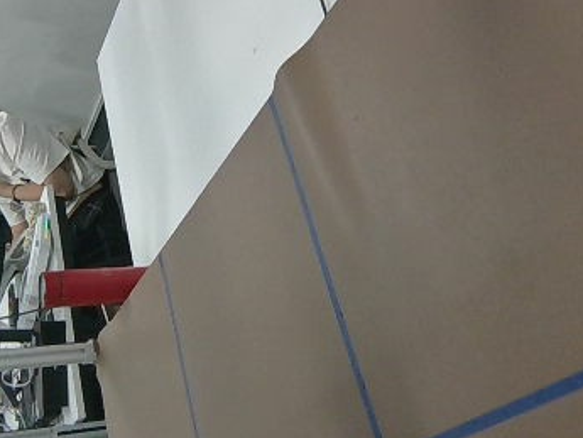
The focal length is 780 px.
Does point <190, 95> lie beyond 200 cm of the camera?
No
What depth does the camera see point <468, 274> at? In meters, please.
0.610
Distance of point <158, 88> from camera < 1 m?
No
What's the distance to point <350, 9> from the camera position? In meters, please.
0.728
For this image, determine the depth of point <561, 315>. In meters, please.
0.537
